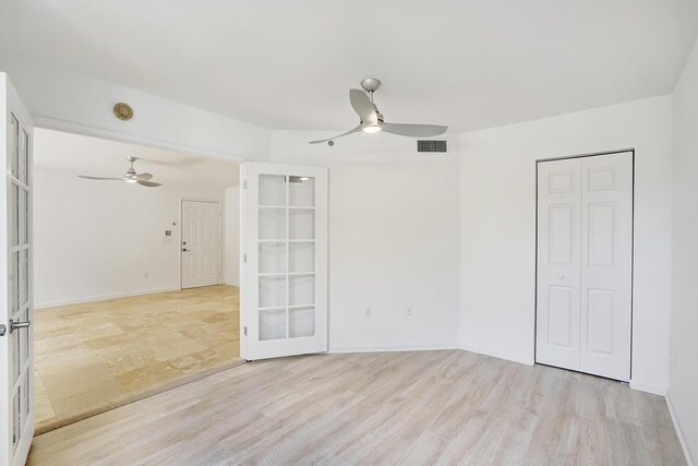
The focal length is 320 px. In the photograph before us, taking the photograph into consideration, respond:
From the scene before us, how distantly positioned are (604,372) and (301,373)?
2.80 m

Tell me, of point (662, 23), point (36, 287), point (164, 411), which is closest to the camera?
point (662, 23)

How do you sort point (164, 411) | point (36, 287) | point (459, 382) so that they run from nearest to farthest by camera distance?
point (164, 411)
point (459, 382)
point (36, 287)

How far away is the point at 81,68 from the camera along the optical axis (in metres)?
2.27

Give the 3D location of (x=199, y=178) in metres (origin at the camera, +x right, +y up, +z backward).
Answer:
(-3.04, 1.11, -6.58)

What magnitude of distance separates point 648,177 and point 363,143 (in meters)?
2.60

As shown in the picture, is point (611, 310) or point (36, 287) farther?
point (36, 287)

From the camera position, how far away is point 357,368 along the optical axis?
10.6 ft

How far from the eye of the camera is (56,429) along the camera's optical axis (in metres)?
2.22

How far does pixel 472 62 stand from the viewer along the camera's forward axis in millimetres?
2203

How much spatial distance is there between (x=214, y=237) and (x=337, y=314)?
5388mm

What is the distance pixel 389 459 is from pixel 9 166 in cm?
249

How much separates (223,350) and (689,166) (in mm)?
4327

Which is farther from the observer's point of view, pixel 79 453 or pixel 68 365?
pixel 68 365

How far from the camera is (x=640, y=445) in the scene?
2.06m

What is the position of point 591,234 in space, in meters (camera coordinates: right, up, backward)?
(2.26, -0.01, -3.02)

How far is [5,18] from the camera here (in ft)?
5.71

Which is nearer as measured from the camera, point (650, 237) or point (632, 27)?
point (632, 27)

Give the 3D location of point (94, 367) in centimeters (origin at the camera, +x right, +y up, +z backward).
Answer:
(-249, -131, -318)

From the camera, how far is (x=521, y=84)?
2.52 meters

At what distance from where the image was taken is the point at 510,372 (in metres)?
3.13

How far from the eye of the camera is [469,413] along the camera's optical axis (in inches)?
95.6

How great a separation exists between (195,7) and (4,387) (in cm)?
200
